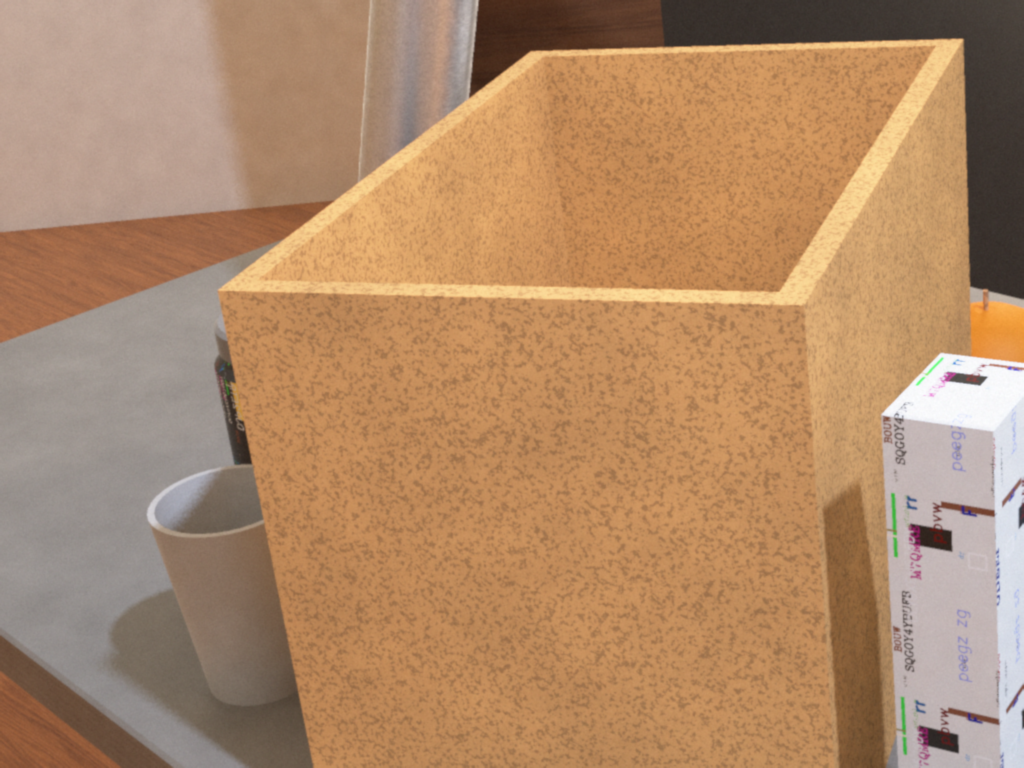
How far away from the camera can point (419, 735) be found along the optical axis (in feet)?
2.213

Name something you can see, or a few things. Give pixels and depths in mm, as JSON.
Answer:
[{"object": "cup", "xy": [226, 583], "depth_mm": 761}]

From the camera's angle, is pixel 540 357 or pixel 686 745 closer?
pixel 540 357

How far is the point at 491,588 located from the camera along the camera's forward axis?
2.080 ft

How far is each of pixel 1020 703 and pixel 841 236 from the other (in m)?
0.157

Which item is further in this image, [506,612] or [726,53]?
[726,53]

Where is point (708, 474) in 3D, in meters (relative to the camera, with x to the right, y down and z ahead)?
(0.062, 0.028, 0.584)

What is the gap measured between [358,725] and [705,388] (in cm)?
20.4

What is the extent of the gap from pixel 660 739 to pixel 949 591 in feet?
0.418

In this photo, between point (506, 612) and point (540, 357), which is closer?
point (540, 357)

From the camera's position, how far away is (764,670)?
607 mm

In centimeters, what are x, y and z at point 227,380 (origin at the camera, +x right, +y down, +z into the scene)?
(-12.5, -0.2, 81.8)

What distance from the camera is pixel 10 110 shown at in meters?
3.456

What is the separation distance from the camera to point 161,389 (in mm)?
1129

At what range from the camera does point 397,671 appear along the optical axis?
665 mm

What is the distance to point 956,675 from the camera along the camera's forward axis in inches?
22.32

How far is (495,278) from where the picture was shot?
819 mm

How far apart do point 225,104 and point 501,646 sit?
288.9 centimetres
